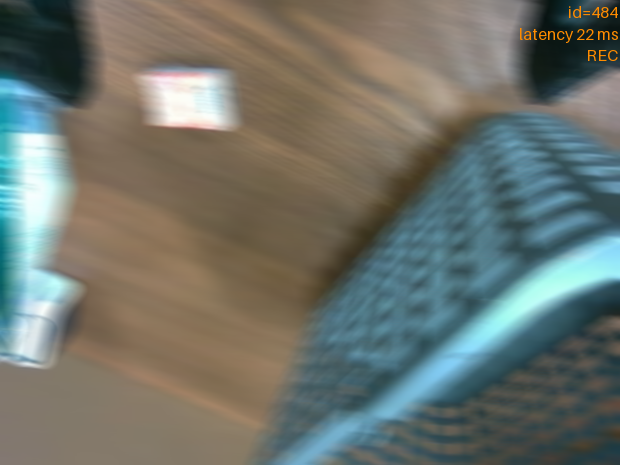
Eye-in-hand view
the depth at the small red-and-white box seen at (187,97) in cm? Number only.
39.0
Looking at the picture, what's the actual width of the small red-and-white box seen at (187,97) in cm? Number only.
7.3
